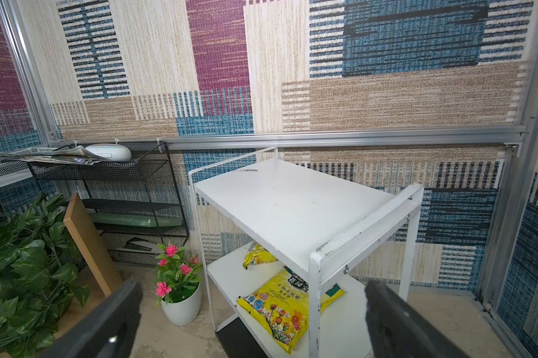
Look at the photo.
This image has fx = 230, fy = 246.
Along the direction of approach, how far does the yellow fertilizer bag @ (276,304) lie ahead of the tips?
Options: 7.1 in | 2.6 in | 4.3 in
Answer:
7.1 in
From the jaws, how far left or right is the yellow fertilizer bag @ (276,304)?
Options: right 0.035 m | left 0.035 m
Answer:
right 0.035 m
